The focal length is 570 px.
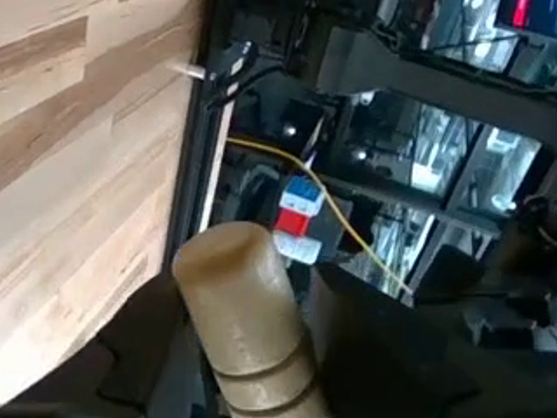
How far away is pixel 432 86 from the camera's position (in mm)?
524

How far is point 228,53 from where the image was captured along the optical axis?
0.56 m

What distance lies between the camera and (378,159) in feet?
12.35

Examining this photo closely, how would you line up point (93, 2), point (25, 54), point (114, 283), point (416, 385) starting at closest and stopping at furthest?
1. point (416, 385)
2. point (25, 54)
3. point (93, 2)
4. point (114, 283)

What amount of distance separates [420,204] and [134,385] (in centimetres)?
383.6

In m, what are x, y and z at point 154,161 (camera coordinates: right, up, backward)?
(-0.125, 0.048, -0.547)

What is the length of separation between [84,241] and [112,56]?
15.7 cm

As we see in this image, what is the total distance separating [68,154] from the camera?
37.4 centimetres

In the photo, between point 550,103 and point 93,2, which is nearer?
point 93,2

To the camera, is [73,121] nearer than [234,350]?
No

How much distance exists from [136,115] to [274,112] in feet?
10.84

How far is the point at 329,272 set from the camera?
0.333 feet

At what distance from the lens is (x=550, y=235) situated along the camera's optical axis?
0.29m

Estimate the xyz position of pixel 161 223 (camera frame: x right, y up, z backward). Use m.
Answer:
(-0.137, -0.017, -0.639)

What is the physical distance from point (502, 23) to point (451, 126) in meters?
2.66

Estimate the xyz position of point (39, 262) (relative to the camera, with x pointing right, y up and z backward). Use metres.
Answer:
(-0.172, -0.038, -0.387)

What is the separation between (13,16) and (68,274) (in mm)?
236

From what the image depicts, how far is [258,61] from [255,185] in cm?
306.8

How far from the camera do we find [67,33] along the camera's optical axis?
1.047 ft

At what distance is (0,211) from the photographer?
0.32 metres

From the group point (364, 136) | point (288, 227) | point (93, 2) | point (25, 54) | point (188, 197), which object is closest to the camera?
point (25, 54)

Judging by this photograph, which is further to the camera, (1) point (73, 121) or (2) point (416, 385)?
(1) point (73, 121)

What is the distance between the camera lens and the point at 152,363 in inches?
2.58
